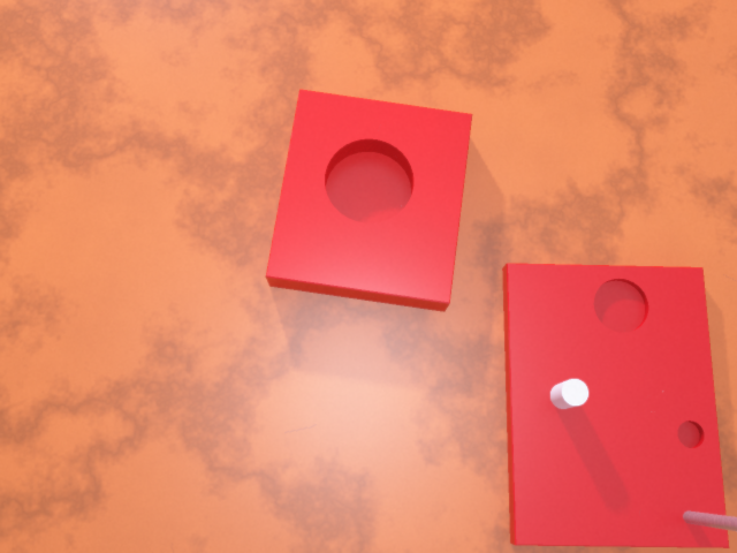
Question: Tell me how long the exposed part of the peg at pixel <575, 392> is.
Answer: 18 mm.

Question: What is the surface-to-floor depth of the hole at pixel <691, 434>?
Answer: 4 mm.

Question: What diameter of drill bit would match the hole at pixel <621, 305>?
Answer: 23 mm.

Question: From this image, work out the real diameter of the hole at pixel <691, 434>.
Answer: 11 mm.

